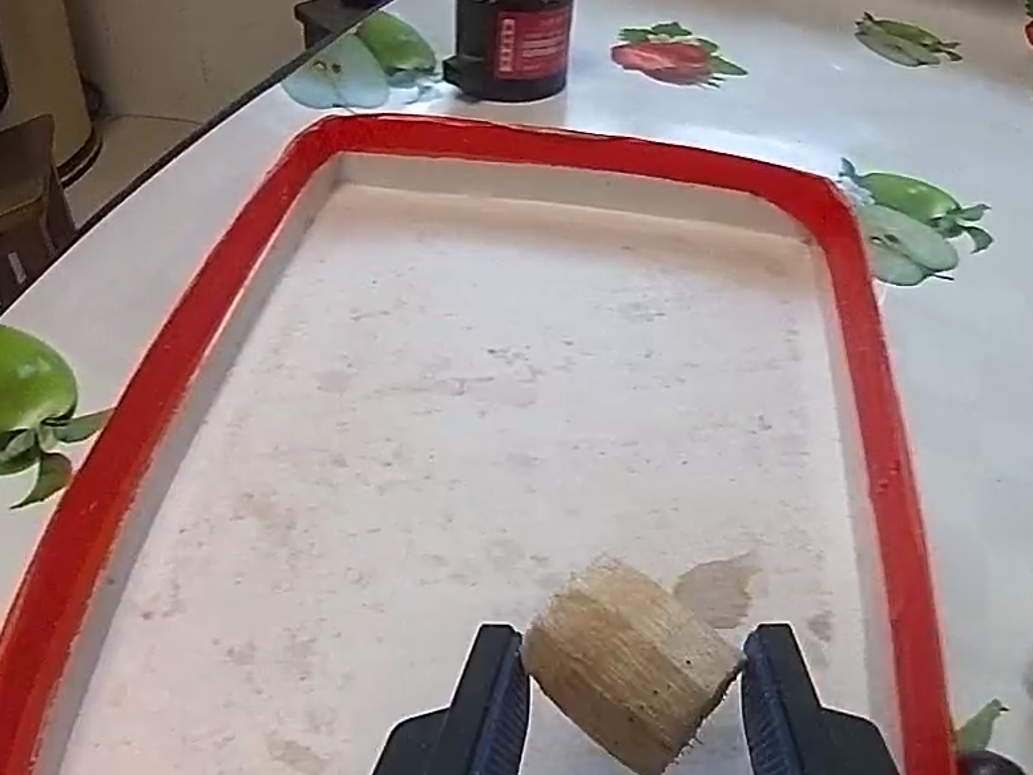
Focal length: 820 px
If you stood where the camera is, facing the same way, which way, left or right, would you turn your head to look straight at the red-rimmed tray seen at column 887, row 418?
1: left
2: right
2
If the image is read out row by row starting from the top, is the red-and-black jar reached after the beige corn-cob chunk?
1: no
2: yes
1
